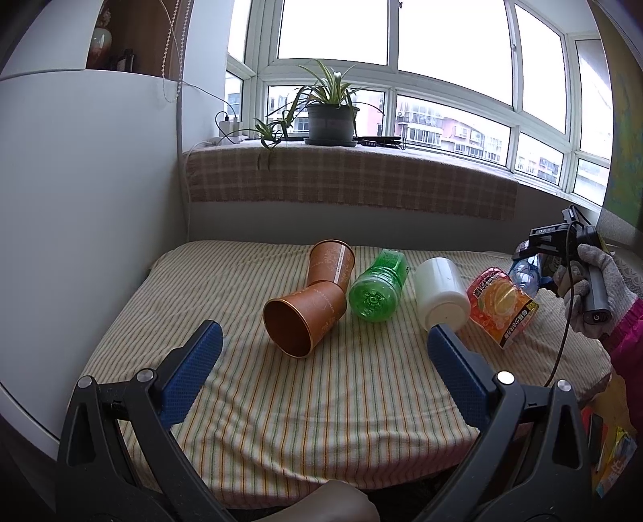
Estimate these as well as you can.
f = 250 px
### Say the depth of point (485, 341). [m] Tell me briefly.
In camera coordinates, point (485, 341) has a depth of 0.284 m.

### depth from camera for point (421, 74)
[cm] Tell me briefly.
Point (421, 74) is at a depth of 103.9 cm.

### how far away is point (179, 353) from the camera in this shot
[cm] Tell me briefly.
The distance from the camera to point (179, 353) is 7.5 cm.

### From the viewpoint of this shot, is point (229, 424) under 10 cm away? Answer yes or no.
no

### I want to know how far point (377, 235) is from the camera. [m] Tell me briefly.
Along the camera's viewing axis, point (377, 235) is 0.622 m out.

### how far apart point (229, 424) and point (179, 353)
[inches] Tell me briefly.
Point (229, 424) and point (179, 353) sit about 6.4 in from each other.

